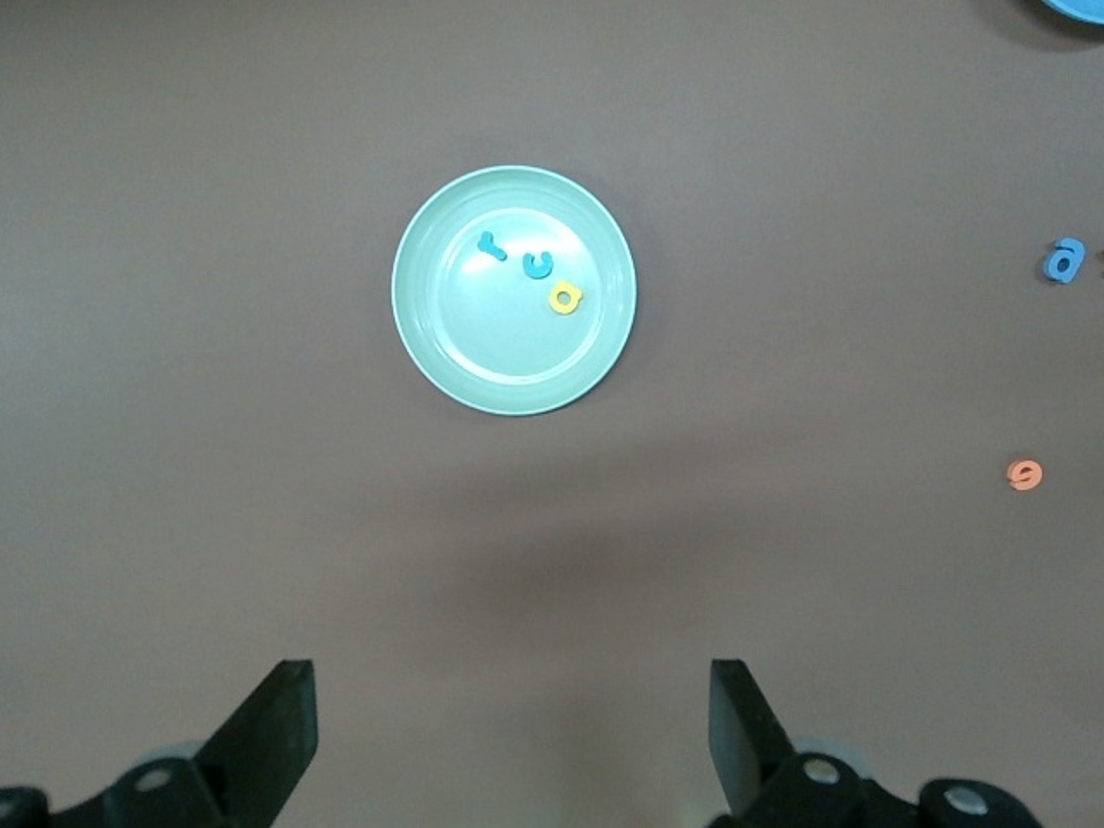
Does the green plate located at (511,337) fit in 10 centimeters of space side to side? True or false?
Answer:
False
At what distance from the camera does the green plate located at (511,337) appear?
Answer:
Roughly 56 centimeters from the viewpoint.
